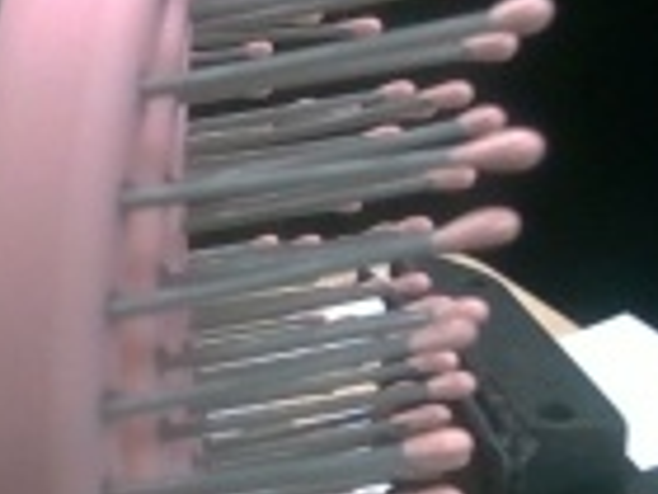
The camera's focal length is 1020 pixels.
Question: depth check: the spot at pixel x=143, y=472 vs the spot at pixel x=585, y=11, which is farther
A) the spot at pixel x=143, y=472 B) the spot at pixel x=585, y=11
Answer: B

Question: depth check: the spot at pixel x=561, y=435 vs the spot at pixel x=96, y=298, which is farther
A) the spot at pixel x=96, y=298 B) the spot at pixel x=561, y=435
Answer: B

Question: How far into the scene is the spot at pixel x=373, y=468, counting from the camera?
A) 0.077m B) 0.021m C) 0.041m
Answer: A

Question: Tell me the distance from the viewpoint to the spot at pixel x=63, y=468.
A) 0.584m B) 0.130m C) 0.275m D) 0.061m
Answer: D

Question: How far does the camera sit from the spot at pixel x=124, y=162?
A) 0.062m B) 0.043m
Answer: A

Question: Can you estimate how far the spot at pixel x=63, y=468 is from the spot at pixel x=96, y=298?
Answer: 0.011m

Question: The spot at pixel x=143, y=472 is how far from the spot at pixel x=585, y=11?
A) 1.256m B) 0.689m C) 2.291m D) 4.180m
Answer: A

